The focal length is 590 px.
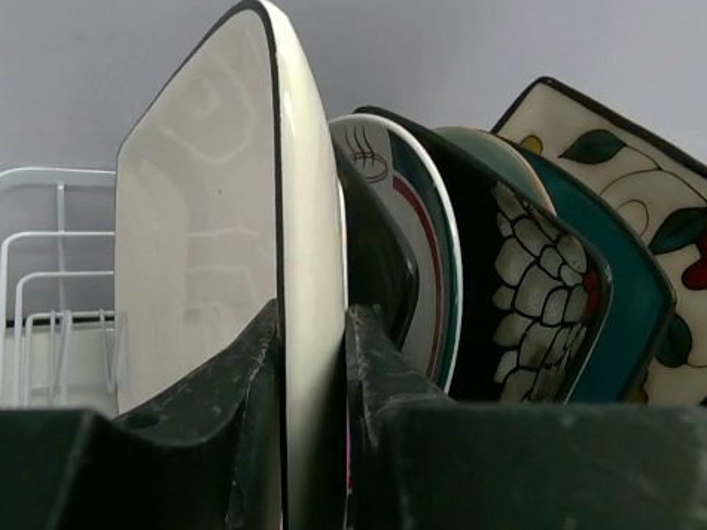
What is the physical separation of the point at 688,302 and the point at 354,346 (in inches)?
9.29

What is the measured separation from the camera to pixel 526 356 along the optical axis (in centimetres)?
21.2

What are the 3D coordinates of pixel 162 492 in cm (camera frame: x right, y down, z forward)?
(-1.6, 1.9, 4.9)

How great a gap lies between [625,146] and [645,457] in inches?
12.77

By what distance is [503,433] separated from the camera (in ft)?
0.110

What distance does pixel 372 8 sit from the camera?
0.337m

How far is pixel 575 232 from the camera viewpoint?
0.593 ft

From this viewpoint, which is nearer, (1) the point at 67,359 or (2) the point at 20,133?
(2) the point at 20,133

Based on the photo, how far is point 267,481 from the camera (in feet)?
0.301

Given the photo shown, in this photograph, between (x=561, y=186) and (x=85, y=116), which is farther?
(x=85, y=116)

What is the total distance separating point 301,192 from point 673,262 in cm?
24.6

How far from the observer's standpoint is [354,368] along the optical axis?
9.8cm

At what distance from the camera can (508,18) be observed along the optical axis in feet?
1.241

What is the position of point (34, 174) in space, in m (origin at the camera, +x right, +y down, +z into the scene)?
(-0.181, -0.051, 0.326)

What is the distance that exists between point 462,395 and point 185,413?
17.4 cm

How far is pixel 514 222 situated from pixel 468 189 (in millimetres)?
27

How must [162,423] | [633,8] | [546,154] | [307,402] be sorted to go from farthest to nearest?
[633,8]
[546,154]
[307,402]
[162,423]

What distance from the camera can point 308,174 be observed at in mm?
116

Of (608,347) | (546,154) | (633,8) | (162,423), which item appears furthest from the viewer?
(633,8)

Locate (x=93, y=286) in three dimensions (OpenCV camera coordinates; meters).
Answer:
(-0.168, 0.014, 0.374)

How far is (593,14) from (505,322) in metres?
0.286

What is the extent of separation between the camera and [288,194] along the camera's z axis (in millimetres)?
114
